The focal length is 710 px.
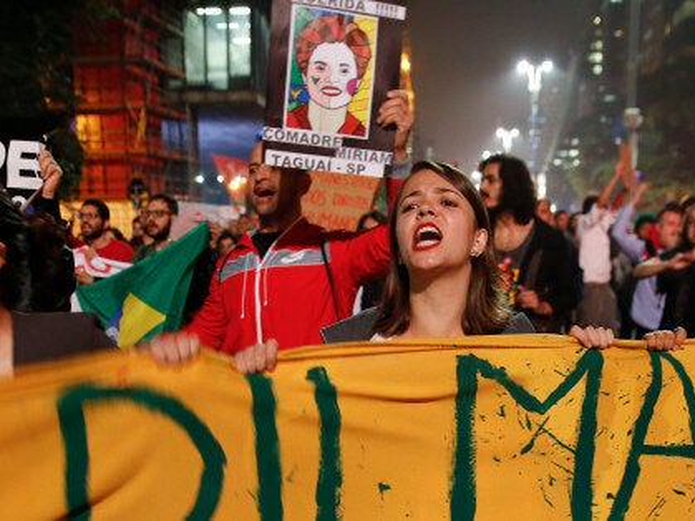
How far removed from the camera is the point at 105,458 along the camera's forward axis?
182 centimetres

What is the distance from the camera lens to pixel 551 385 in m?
2.08

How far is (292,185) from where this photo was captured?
3.18 metres

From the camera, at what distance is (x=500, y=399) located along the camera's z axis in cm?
207

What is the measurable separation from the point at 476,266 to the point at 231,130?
124ft

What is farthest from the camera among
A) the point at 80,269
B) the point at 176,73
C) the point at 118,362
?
the point at 176,73

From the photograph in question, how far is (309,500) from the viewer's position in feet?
6.45

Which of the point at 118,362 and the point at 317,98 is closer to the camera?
the point at 118,362

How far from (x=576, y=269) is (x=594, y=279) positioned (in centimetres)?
158

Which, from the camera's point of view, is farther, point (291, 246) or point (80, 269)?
point (80, 269)

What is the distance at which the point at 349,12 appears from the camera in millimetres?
2787

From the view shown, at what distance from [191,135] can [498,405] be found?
37195mm

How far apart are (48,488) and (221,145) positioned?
37.9 meters

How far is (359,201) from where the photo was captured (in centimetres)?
823

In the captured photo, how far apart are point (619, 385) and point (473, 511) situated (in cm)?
57

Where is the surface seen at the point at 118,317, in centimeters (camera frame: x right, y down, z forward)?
(-110, 27, 342)

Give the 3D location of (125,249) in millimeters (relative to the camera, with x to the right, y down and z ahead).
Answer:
(-1814, -89, 5831)

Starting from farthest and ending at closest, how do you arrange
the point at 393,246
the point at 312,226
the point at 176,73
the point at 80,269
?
the point at 176,73 > the point at 80,269 > the point at 312,226 > the point at 393,246

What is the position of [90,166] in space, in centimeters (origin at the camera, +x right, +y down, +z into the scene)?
(-1129, -412, 3140)

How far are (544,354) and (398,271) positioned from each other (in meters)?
0.68

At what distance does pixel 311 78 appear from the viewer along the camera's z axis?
284 cm

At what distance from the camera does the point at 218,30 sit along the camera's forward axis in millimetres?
37801
